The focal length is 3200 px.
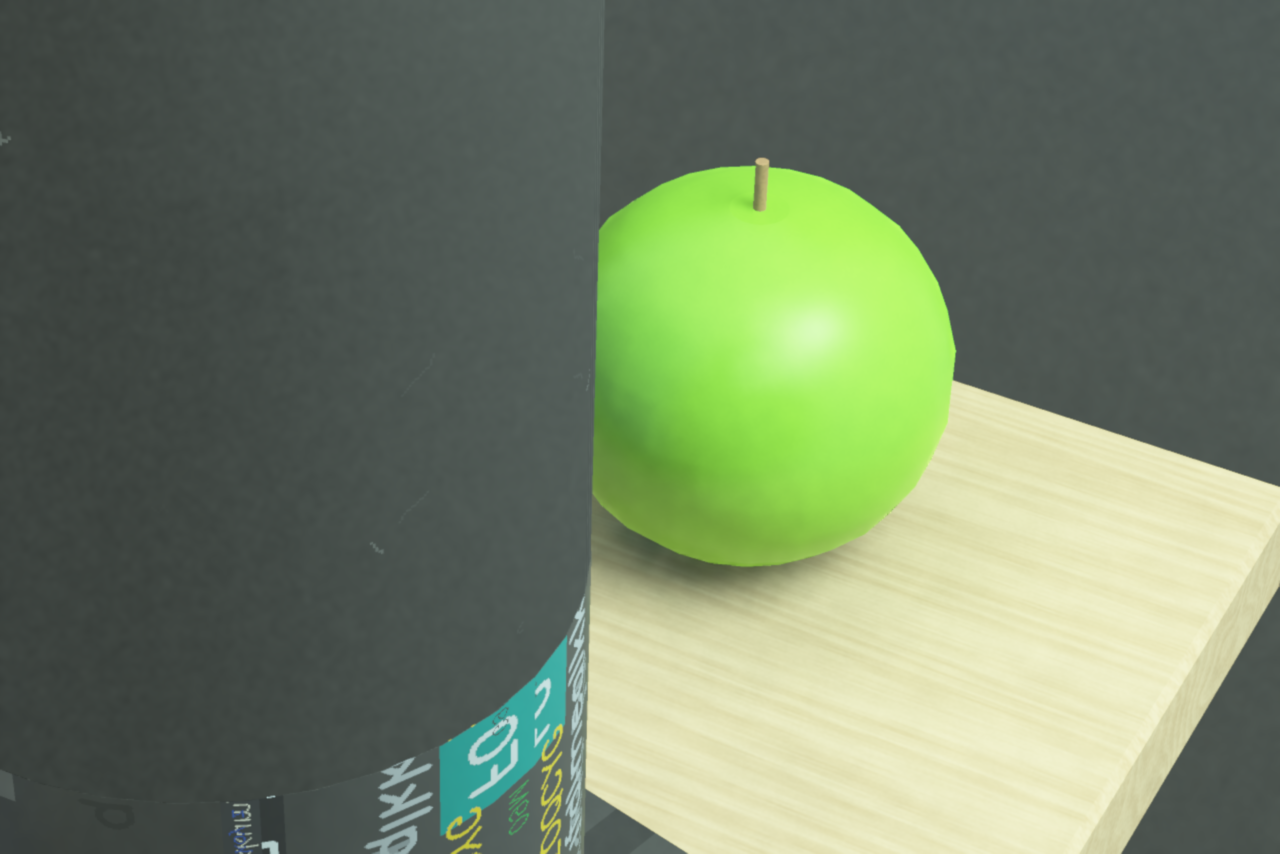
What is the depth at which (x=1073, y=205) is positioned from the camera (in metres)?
0.93

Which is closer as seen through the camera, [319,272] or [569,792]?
[319,272]

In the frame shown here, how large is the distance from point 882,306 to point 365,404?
0.28m

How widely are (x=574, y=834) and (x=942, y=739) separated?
0.665 feet

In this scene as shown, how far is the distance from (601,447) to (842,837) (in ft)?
0.28

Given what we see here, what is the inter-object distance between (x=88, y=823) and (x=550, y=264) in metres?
0.08

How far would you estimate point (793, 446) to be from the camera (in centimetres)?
58.0

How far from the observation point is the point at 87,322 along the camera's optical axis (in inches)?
12.04

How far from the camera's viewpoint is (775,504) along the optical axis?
1.925 ft

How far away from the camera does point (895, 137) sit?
37.41 inches

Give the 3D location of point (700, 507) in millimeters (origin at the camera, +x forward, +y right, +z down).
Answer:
(588, 11, 15)

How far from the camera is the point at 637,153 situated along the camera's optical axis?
1001 millimetres

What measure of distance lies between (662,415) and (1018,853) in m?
0.10

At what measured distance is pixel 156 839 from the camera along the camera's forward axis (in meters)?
0.35

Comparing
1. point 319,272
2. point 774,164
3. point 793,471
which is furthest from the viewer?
point 774,164

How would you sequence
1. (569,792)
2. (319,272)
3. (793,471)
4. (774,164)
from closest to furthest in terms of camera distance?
(319,272)
(569,792)
(793,471)
(774,164)

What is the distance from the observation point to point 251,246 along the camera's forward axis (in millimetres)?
302

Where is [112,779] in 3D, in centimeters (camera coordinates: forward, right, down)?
(34.2, -5.6, 3.8)

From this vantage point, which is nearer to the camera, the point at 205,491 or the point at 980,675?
the point at 205,491

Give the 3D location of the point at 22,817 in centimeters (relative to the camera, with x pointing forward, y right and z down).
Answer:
(35.0, -6.8, 4.3)

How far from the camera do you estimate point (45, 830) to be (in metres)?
0.35

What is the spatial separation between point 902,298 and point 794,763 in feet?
0.29
